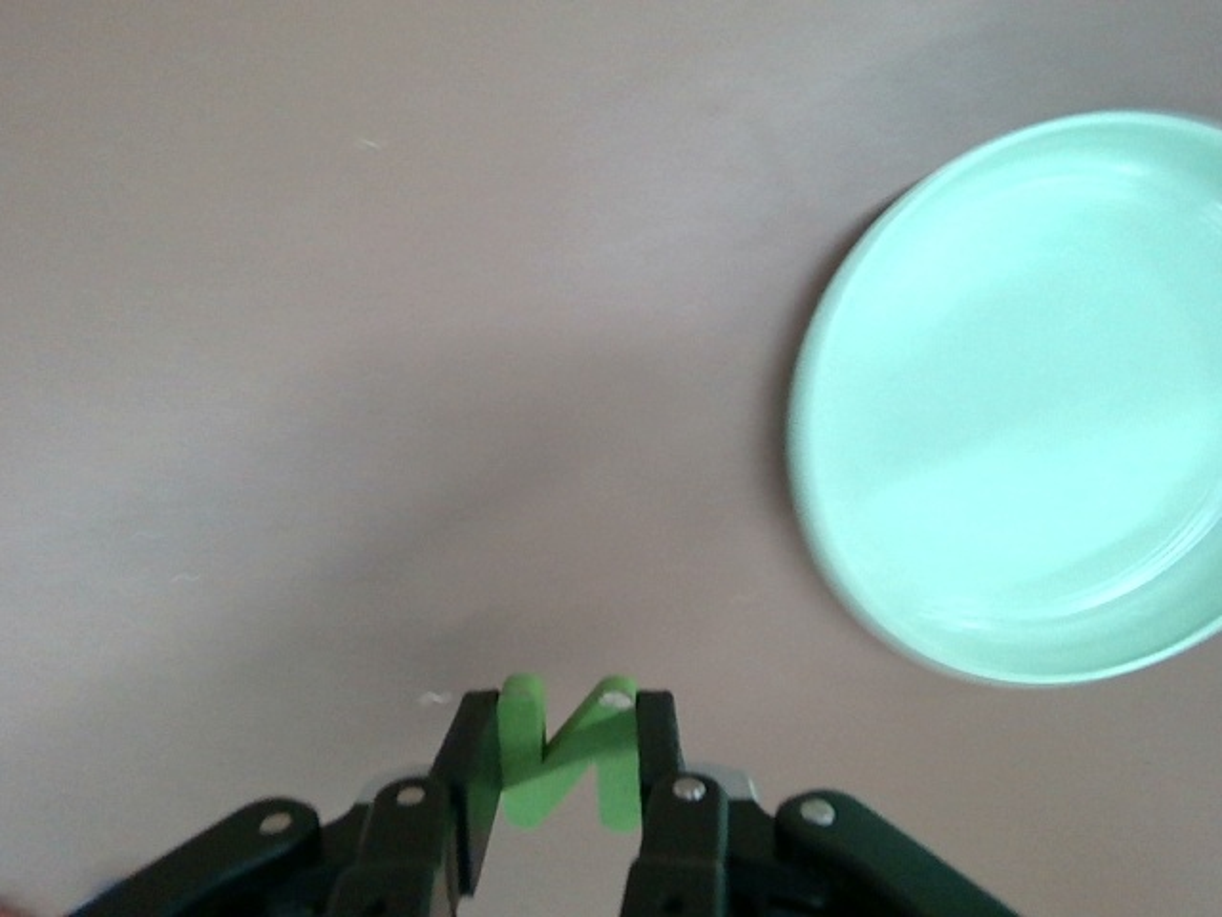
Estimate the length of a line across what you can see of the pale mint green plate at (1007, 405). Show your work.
Physical span ≈ 19.6 cm
Opposite edges: (1005, 136), (1005, 681)
Span in the image = 681 - 136 = 545 px
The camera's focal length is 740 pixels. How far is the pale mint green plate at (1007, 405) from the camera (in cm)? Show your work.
Distance from the camera = focal length × physical span / span in the image = 740 × 19.6 / 545 = 26.6 cm
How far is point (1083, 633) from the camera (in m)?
0.288
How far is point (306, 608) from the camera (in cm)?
29.1
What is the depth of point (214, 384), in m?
0.273
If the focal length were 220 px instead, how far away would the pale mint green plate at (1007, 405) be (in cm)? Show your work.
Distance from the camera = focal length × physical span / span in the image = 220 × 19.6 / 545 = 7.9 cm
